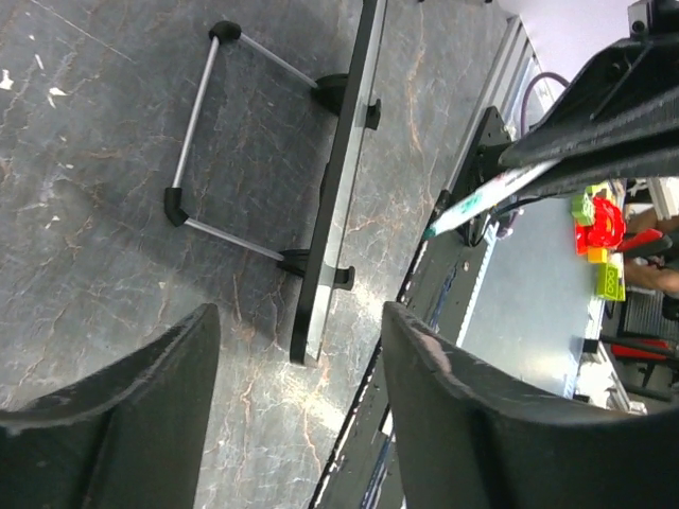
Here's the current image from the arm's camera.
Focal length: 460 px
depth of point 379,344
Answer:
44.9 cm
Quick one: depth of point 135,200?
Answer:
27.8 cm
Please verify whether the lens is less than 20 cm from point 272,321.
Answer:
no
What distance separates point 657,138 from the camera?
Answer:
21.2 cm
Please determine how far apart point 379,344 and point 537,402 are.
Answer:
38.1 cm
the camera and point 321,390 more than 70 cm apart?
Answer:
no
